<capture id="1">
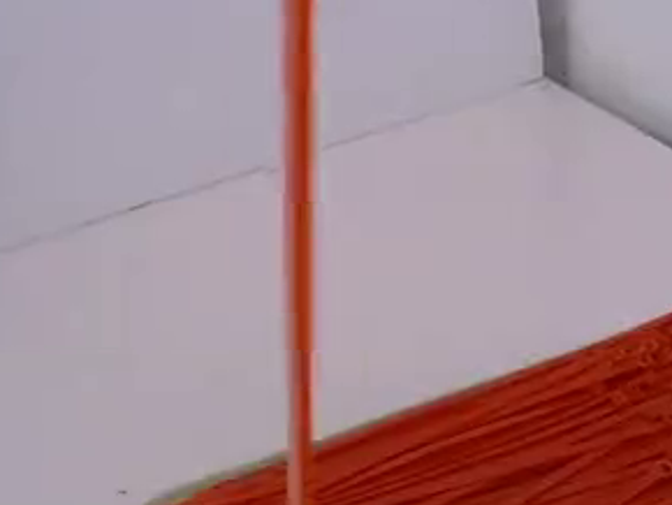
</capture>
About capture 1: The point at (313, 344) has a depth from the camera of 61.1 centimetres.
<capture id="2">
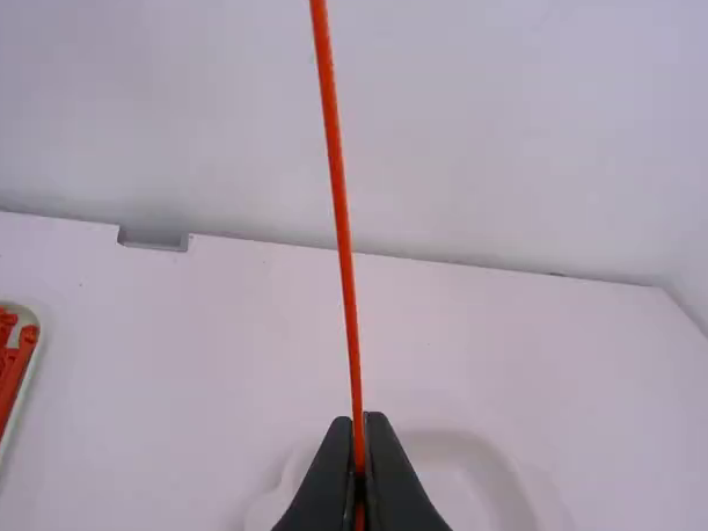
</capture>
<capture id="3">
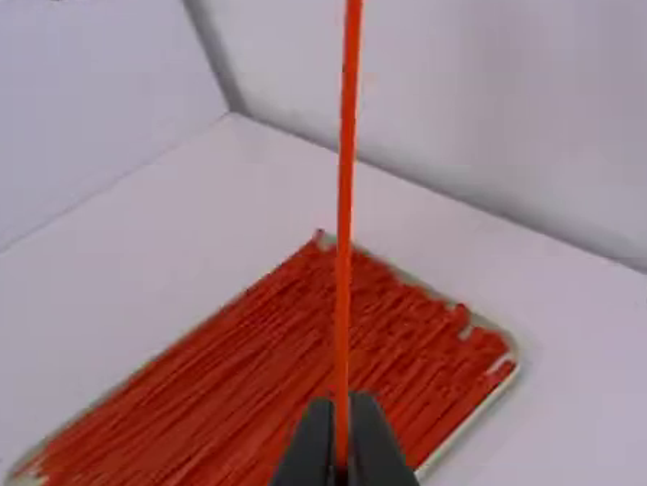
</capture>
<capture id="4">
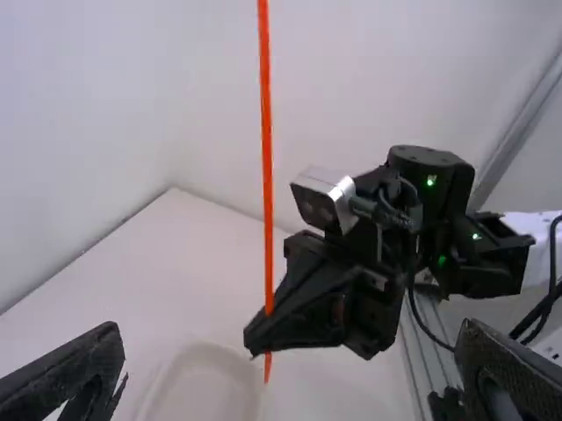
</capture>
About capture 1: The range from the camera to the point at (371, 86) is 86.7 centimetres.
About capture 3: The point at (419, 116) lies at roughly 61.0 centimetres from the camera.
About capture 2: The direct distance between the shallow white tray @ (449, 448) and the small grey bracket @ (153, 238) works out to 34.8 centimetres.
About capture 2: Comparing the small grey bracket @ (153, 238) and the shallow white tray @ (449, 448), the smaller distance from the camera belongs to the shallow white tray.
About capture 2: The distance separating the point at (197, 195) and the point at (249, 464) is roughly 27.9 centimetres.
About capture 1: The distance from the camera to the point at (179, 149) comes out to 83.2 centimetres.
